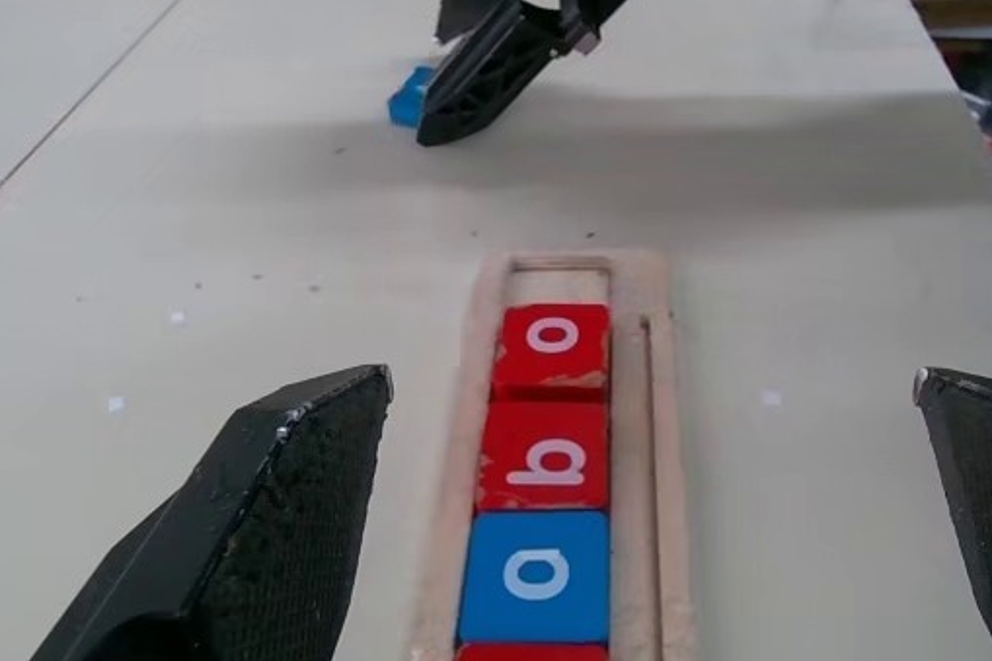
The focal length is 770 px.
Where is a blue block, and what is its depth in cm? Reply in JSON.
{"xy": [538, 564], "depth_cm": 16.8}
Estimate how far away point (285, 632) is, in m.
0.070
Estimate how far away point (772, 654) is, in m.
0.161
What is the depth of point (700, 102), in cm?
31.6
